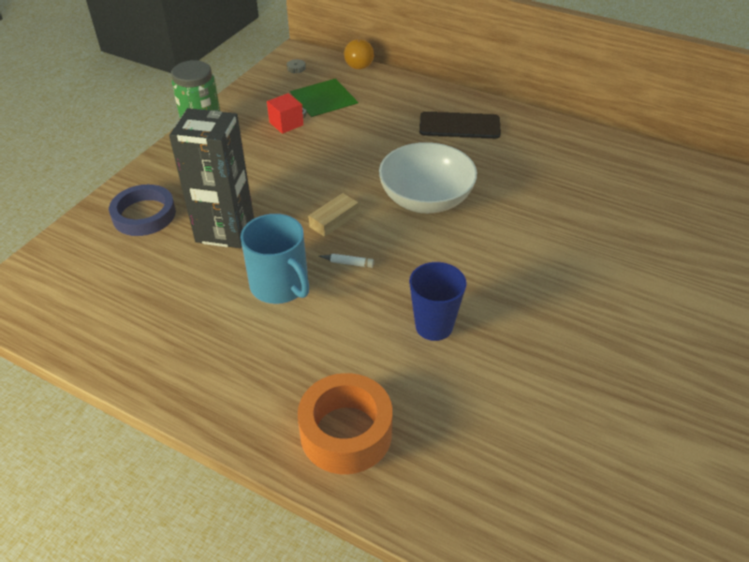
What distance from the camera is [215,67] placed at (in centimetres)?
282.7

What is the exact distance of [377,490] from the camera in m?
0.86

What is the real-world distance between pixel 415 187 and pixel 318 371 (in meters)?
0.41

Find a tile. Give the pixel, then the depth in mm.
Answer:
(324, 97), 1437 mm

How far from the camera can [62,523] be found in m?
1.54

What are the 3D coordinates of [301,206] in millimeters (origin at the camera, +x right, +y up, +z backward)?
(-121, 123, -1214)

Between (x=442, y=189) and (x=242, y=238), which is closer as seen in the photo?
(x=242, y=238)

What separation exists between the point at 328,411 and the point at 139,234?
456 mm

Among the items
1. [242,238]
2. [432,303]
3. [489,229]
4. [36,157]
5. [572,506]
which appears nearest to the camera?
[572,506]

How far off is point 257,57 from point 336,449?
7.671 ft

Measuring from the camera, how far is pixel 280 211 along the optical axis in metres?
1.21

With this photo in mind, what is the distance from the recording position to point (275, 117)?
1349mm

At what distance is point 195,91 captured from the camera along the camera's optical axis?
48.57 inches

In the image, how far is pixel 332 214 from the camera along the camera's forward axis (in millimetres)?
1162

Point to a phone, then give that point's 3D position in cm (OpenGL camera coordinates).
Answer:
(460, 125), at (15.8, 28.8, -136.0)

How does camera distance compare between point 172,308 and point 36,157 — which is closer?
point 172,308

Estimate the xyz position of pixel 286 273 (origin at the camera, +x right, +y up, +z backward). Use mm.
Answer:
(-122, 11, -1025)

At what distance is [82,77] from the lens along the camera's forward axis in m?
2.78

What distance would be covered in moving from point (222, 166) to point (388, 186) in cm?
27.0
